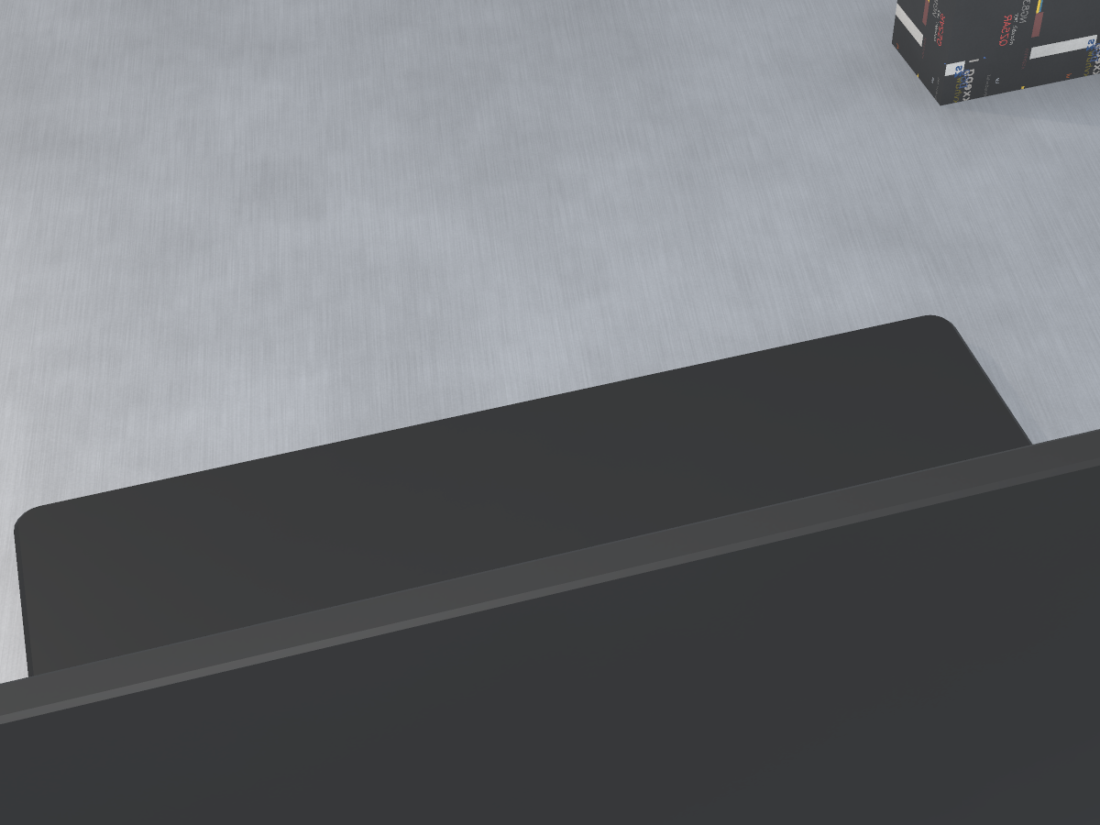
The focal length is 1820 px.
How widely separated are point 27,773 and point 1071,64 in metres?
0.613

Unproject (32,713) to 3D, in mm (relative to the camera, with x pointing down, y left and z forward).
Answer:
(50, 87, 304)

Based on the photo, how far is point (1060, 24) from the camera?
776mm

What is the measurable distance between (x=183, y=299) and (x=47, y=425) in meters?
0.079

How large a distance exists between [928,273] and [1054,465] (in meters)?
0.383

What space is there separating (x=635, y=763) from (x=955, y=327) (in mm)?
342

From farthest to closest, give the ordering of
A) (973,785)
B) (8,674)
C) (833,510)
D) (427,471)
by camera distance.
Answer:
1. (427,471)
2. (8,674)
3. (973,785)
4. (833,510)

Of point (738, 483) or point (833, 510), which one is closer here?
point (833, 510)

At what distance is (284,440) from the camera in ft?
2.149

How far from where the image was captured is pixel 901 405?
64.4 centimetres

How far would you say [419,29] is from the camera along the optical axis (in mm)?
840

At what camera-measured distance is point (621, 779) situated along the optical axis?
14.98 inches

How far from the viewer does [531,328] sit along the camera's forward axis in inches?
27.33

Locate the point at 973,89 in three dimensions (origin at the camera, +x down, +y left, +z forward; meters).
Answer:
(-0.140, -0.183, 0.787)

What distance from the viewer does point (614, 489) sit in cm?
61.9

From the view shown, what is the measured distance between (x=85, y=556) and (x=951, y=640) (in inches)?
12.90

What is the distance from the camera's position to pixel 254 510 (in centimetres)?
61.5

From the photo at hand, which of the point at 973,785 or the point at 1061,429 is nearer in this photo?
the point at 973,785

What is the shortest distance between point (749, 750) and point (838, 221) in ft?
1.268

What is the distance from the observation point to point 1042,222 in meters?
0.732

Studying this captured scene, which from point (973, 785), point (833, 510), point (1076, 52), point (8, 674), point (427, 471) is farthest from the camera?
point (1076, 52)

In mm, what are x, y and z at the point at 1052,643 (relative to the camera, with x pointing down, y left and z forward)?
(49, -107, 389)

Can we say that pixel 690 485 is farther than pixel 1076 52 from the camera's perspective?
No
